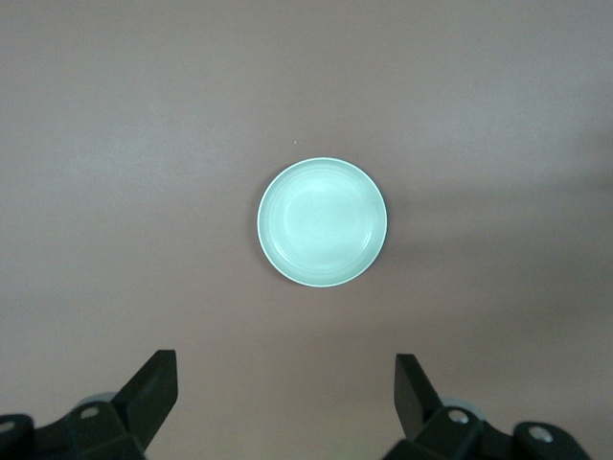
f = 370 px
Depth estimate for the pale green plate, please. No need to be exact. Spell it out. -> fifty-four centimetres
Would the pale green plate go between two walls 10 centimetres apart? Yes or no? -> no
